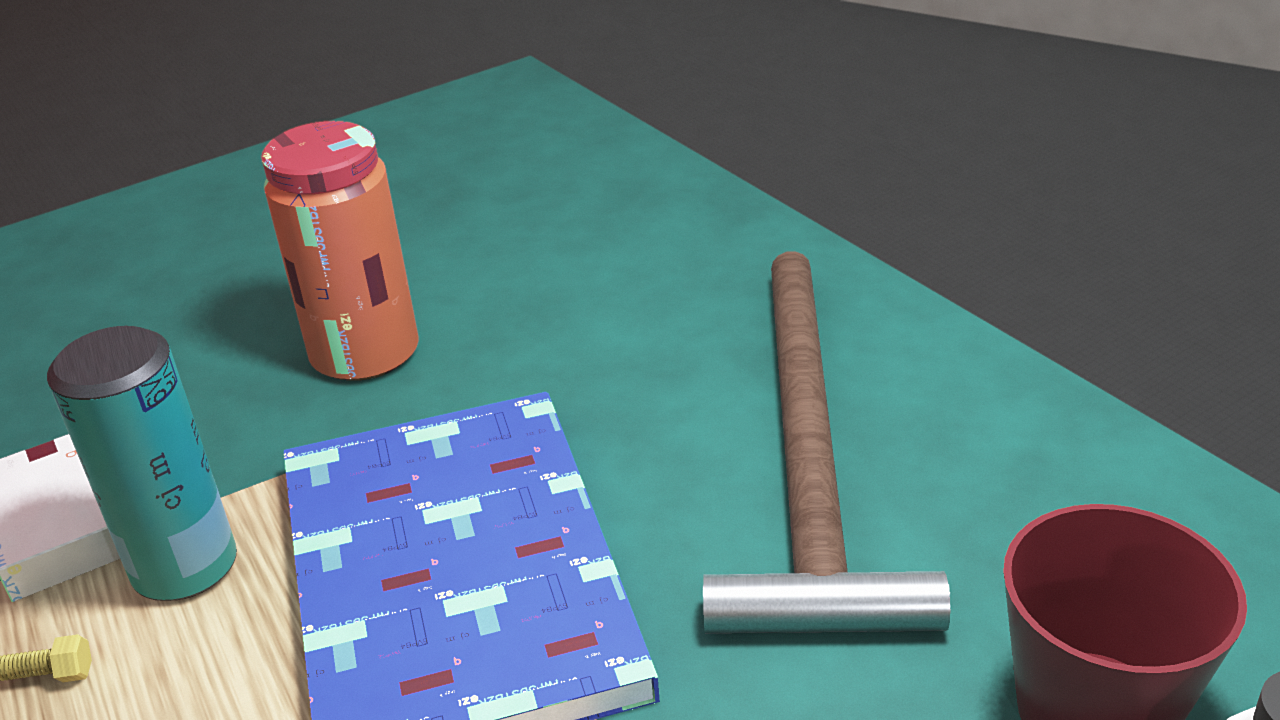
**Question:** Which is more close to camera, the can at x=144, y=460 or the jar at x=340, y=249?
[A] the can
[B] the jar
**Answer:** A

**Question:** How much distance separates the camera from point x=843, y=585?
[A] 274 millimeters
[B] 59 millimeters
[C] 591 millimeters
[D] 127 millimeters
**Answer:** C

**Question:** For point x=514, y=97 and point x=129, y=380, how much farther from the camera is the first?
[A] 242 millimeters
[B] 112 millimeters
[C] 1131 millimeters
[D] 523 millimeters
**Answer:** D

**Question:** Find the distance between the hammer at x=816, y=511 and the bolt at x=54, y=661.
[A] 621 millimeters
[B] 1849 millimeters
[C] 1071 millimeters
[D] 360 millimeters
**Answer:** D

